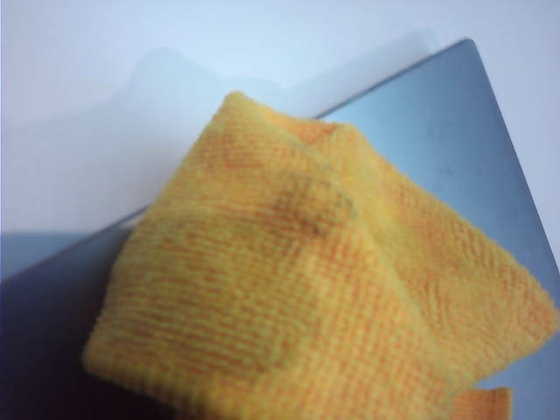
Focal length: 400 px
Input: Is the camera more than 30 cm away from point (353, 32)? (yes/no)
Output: no
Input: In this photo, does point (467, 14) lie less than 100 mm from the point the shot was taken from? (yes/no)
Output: no
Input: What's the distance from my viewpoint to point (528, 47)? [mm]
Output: 236 mm
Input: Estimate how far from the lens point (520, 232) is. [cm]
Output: 18.5 cm
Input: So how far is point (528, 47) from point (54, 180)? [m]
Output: 0.259 m
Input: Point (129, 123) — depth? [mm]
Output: 118 mm
